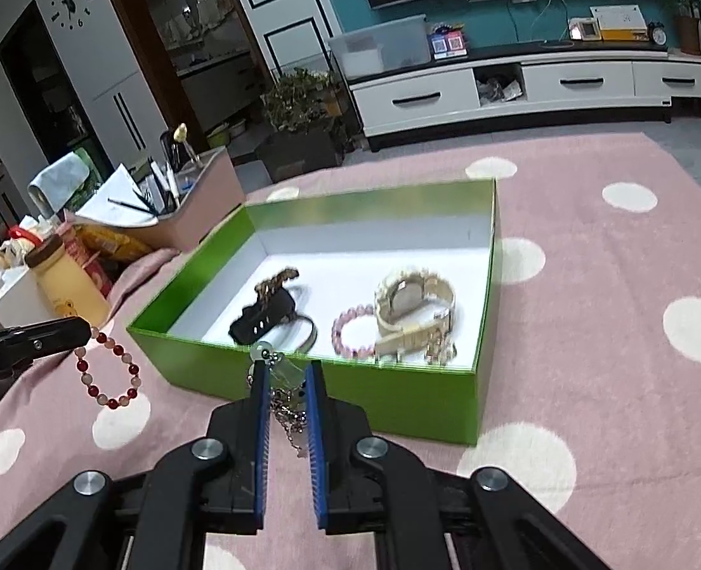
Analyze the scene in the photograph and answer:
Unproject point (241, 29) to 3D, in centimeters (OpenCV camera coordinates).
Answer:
(-104.0, -266.5, 332.0)

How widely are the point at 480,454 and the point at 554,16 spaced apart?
7.144ft

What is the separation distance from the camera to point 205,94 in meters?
2.935

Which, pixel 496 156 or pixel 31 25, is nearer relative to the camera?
pixel 496 156

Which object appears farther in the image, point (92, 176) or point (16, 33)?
point (16, 33)

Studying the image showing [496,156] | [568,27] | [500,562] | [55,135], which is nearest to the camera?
[500,562]

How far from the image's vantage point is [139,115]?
2386mm

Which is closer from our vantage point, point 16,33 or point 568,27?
point 568,27

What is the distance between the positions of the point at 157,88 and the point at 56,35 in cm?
115.2

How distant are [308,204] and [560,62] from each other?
1701 mm

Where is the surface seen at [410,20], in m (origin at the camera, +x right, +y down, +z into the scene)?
(0.314, -1.169, 1.450)

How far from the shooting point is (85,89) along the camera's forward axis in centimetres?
228.4

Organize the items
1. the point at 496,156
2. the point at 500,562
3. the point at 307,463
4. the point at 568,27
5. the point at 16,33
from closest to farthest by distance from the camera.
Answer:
1. the point at 500,562
2. the point at 307,463
3. the point at 496,156
4. the point at 568,27
5. the point at 16,33

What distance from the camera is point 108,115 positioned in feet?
7.949

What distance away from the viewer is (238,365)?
24.4 cm

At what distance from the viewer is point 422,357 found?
0.279 metres

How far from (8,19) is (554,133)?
4263 mm

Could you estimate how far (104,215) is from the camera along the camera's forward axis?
470 mm

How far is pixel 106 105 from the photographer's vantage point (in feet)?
7.736

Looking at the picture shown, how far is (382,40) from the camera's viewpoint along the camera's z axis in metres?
1.564

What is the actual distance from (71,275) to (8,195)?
383.9 centimetres

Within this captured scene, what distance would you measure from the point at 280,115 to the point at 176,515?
2.150m

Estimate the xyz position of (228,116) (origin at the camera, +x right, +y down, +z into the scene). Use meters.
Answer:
(-1.096, -1.575, 3.271)
